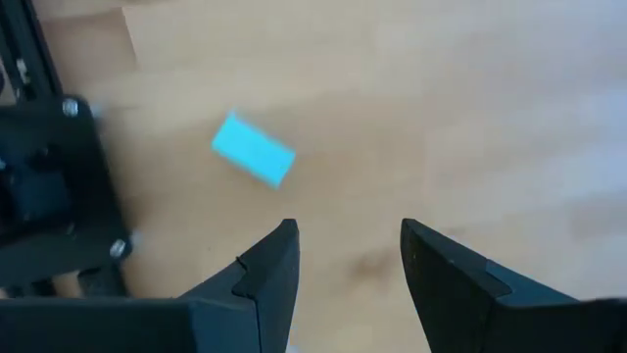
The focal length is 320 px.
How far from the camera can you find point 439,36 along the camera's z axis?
26.2 cm

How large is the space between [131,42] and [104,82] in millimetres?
36

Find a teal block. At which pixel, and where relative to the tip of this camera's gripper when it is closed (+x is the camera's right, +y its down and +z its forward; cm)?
(253, 150), offset (-6.1, -4.2, 14.4)

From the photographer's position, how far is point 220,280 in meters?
0.064

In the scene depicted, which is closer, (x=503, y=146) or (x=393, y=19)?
(x=393, y=19)

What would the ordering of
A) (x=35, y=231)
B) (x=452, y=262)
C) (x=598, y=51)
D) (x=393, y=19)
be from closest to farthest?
1. (x=452, y=262)
2. (x=35, y=231)
3. (x=393, y=19)
4. (x=598, y=51)

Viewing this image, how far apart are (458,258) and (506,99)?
0.849 feet

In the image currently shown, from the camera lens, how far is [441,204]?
286 millimetres

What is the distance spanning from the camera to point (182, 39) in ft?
0.778

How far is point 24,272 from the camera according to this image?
221 millimetres

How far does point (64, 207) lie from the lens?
218 millimetres

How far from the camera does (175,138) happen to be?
0.247 metres

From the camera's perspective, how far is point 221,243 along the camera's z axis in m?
0.265

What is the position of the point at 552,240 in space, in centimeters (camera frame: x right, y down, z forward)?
(23.1, 6.0, 30.7)

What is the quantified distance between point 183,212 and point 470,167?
25.1 centimetres

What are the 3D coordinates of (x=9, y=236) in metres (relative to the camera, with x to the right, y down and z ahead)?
(-0.206, 0.038, 0.211)

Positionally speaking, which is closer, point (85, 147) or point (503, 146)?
point (85, 147)

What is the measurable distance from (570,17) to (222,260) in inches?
14.42
